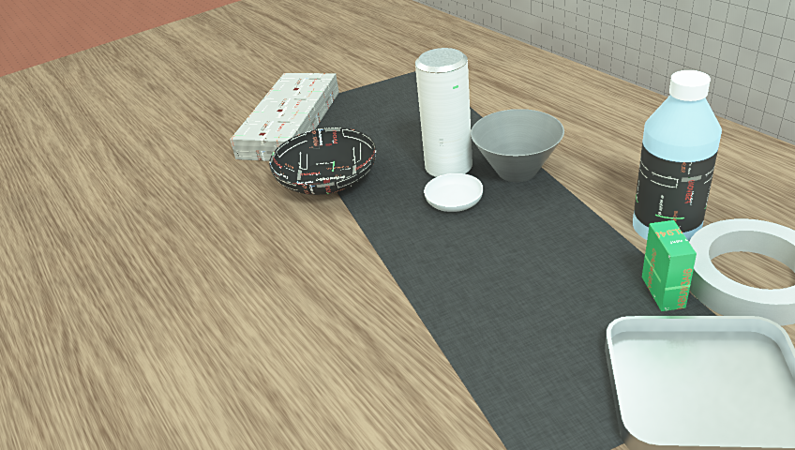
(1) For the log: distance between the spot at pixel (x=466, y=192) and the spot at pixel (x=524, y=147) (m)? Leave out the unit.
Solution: 0.09
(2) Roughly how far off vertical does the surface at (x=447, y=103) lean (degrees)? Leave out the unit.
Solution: 0
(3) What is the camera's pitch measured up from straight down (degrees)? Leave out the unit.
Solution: 53
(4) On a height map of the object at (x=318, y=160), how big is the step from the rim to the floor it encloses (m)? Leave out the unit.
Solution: 0.03
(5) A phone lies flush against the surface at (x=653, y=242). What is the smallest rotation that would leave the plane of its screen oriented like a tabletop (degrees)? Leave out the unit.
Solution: 90
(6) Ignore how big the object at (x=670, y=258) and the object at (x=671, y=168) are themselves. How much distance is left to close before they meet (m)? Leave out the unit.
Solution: 0.04
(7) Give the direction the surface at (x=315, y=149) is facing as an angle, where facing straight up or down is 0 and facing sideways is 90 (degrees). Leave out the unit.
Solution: 40
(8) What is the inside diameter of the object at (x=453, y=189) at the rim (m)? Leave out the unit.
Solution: 0.06
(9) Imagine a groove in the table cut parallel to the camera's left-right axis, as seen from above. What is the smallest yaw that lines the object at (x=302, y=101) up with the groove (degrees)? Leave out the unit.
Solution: 76
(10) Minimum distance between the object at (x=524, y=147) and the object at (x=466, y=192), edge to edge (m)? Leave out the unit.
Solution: 0.02
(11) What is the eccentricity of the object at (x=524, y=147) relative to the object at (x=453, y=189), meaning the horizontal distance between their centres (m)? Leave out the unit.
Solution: 0.08
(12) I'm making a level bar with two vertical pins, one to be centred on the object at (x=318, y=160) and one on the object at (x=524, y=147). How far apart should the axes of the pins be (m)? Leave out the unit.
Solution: 0.21
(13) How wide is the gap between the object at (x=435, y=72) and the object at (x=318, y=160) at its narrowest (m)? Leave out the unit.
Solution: 0.05
